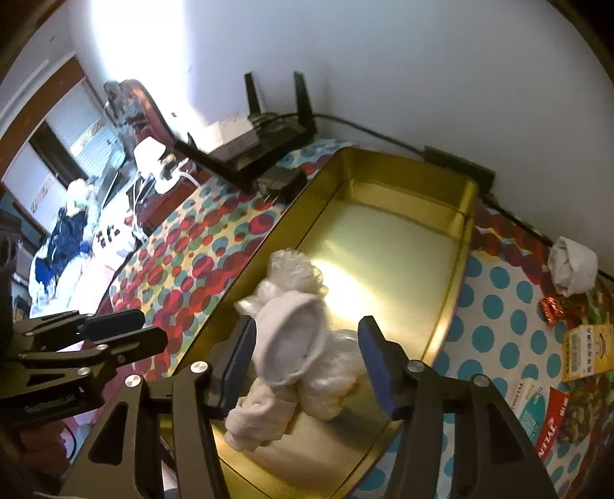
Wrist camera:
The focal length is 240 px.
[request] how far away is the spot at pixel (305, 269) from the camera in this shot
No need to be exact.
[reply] around 7in
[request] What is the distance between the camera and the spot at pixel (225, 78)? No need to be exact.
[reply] around 15in
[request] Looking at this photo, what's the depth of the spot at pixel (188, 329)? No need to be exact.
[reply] around 9in
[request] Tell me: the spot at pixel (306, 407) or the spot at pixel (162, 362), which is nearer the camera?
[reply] the spot at pixel (306, 407)
